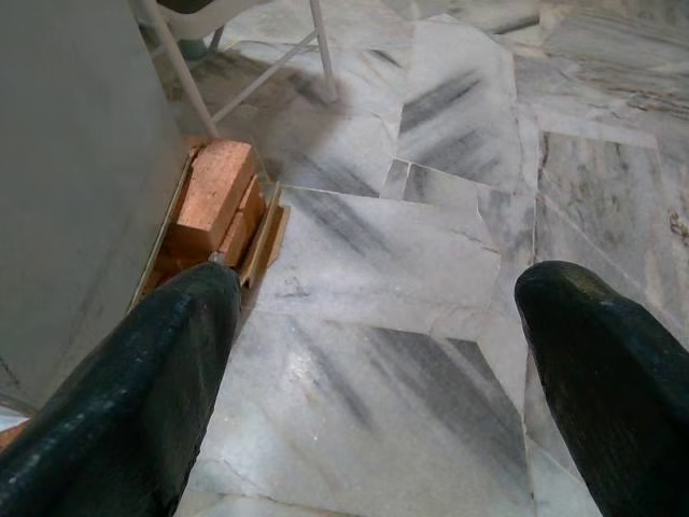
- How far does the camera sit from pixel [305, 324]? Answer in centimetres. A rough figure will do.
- 85 cm
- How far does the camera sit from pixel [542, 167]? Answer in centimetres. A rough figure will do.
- 109 cm
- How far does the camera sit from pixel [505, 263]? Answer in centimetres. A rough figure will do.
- 94 cm
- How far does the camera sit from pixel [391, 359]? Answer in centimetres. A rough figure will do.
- 82 cm
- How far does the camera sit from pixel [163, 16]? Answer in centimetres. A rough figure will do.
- 70 cm
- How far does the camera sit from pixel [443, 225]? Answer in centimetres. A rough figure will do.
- 98 cm
